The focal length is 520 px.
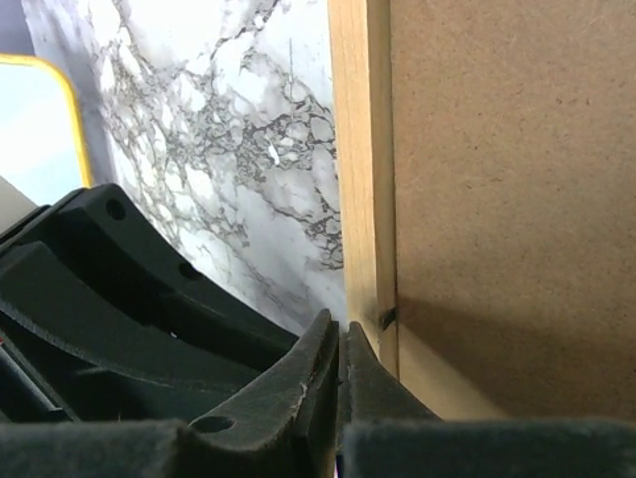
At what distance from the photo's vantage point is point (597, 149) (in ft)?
0.299

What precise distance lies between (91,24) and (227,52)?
19.6 centimetres

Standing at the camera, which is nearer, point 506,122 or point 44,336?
point 506,122

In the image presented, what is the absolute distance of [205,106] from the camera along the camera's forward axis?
9.74 inches

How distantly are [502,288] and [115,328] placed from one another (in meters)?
0.110

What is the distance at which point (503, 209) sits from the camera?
0.113 metres

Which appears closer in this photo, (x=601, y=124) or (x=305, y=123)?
(x=601, y=124)

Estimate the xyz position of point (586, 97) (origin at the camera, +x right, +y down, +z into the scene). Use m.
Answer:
(0.048, -0.026, 0.090)

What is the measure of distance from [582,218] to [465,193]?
0.030 m

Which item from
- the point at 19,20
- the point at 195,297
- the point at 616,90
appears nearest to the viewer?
the point at 616,90

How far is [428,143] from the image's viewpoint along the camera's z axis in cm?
12.6

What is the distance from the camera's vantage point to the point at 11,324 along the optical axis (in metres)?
0.146

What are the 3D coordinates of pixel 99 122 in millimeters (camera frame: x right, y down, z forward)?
(-167, -89, 415)

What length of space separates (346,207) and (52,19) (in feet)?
1.345

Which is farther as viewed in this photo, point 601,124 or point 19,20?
point 19,20

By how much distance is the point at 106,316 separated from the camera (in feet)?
0.507

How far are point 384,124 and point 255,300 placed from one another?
149 mm

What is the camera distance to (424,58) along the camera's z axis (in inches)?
4.71

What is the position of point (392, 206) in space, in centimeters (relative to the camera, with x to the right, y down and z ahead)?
(2.1, -0.9, 14.3)

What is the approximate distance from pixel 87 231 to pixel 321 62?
0.092 metres

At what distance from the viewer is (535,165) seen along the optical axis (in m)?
0.103

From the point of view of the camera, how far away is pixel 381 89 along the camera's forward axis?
0.429ft

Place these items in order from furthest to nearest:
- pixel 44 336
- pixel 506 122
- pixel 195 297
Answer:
1. pixel 195 297
2. pixel 44 336
3. pixel 506 122
